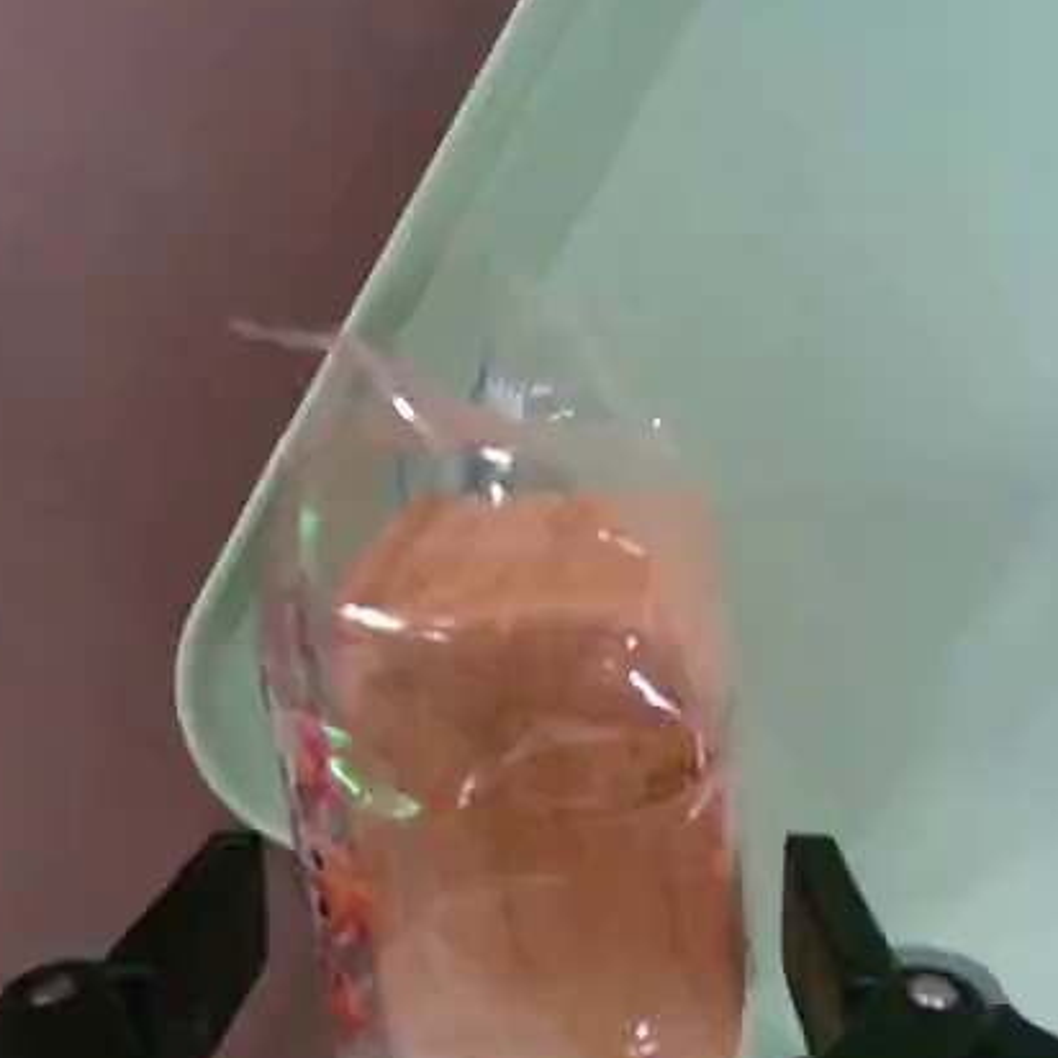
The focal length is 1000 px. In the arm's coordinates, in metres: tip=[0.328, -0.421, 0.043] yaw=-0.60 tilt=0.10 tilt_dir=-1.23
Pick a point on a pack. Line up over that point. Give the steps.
Pack: pixel (514, 792)
Where the gripper would land: (529, 858)
Error right in the image ≈ -0.001 m
Error up in the image ≈ 0.021 m
Image right, in the arm's axes = (cos(yaw), sin(yaw)) = (cos(-0.60), sin(-0.60)) = (0.825, -0.565)
Image up, in the arm's axes = (-sin(yaw), cos(yaw)) = (0.565, 0.825)
Move = error right × image right + error up × image up = -0.001 × (0.825, -0.565) + 0.021 × (0.565, 0.825) = (0.011, 0.018) m
Goal = tip + move = (0.328, -0.421) + (0.011, 0.018) = (0.339, -0.403) m
Length of the move = √(0.011² + 0.018²) = 0.021 m
Lined up to begin with (within 0.02 m)? 0.021 ≥ 0.02, so no
